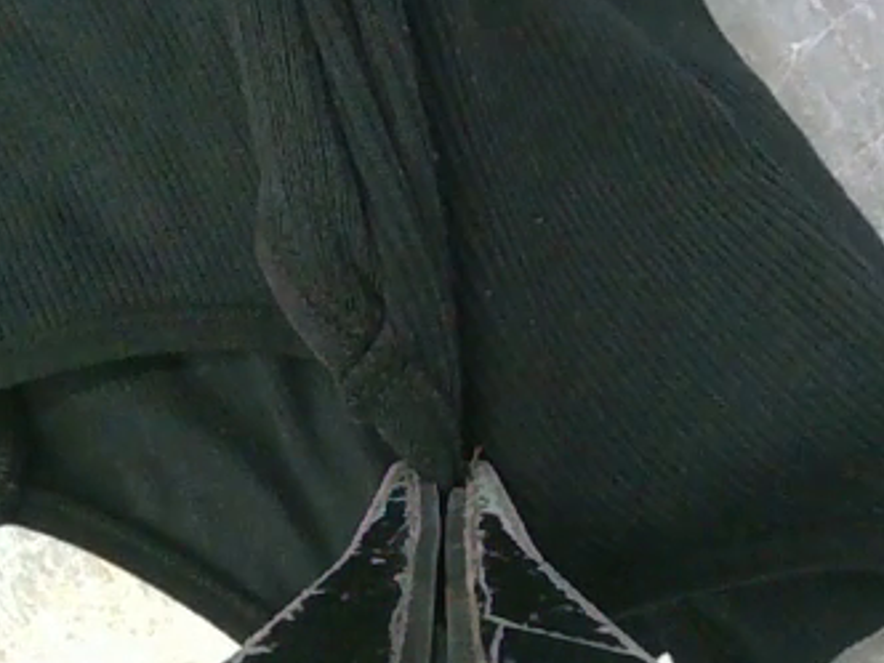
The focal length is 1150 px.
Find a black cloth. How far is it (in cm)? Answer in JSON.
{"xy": [366, 193], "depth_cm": 15.2}
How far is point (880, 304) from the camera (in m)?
0.152
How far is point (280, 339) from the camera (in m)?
0.188
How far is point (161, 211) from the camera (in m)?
0.190
